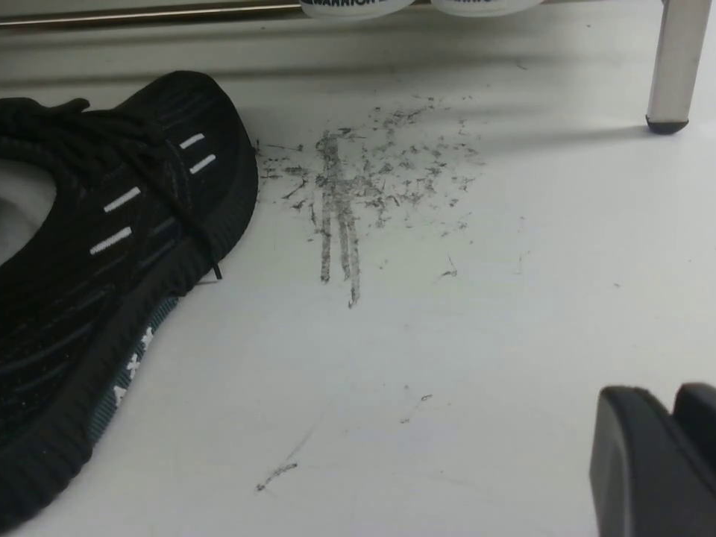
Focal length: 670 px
Query: Give a pixel on a rack leg, and its distance along the optical axis in m.
Result: 675,66, 0.352m
Query: Which is closer to where the photo was taken from, the point at 54,473 or the point at 689,159?
Result: The point at 54,473
Query: what's the real distance the point at 321,468 to the point at 336,483
[m]
Result: 0.009m
